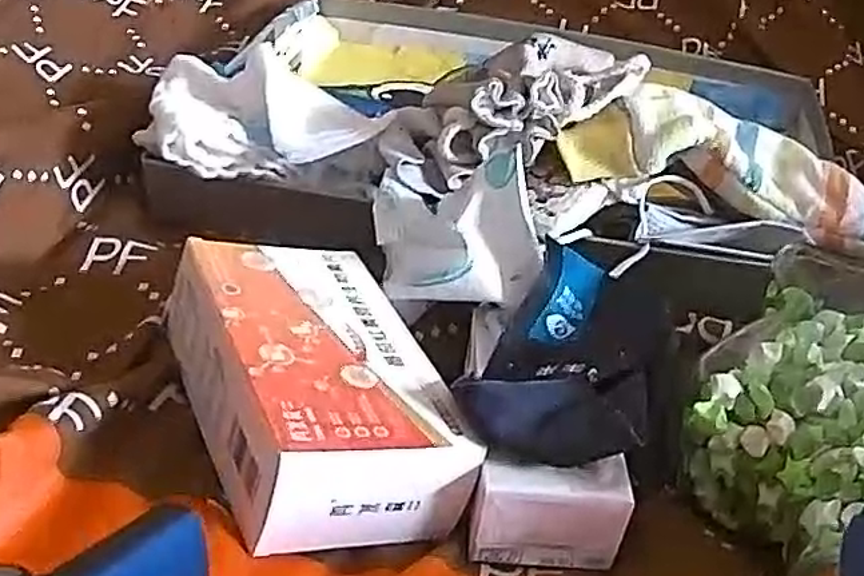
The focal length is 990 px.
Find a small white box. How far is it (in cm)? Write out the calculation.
Position in the image: (560, 519)
Opposite edges: (473, 512), (632, 512)
Size in pixels = 632 - 473 = 159 px
Physical size: about 5.4 cm
Distance = focal length * physical size / size in pixels = 990 * 5.4 / 159 = 33.6 cm
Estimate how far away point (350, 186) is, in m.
0.462
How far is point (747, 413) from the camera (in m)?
0.353
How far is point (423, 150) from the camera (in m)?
0.459
